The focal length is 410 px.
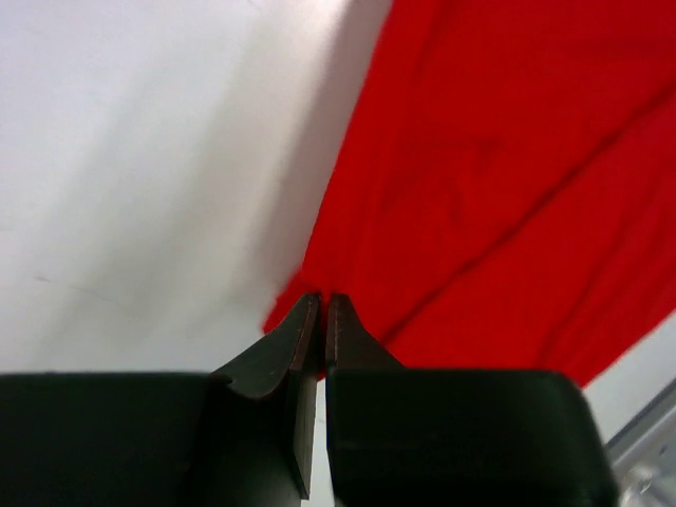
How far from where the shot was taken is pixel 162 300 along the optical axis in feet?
0.685

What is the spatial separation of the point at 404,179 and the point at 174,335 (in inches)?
5.72

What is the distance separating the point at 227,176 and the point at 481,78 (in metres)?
0.134

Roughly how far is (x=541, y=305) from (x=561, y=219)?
5.4cm

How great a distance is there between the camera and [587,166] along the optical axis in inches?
9.06

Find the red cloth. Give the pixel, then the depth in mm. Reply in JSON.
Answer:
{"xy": [496, 180], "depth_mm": 223}

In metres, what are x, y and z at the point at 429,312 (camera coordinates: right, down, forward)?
(0.051, 0.030, 0.237)

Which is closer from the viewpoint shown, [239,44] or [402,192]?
[239,44]

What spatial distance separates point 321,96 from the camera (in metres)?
0.189

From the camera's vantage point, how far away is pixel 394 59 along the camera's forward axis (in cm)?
18.9

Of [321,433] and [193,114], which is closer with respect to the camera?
[193,114]

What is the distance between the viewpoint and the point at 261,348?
0.311 feet

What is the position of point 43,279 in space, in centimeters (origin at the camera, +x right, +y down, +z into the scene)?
(-14.1, 1.0, 19.4)

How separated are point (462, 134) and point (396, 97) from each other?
0.133ft

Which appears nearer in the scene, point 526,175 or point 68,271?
point 68,271

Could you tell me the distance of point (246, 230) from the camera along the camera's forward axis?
20.5 centimetres

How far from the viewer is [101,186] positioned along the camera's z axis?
0.185 metres

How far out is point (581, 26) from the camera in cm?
20.3
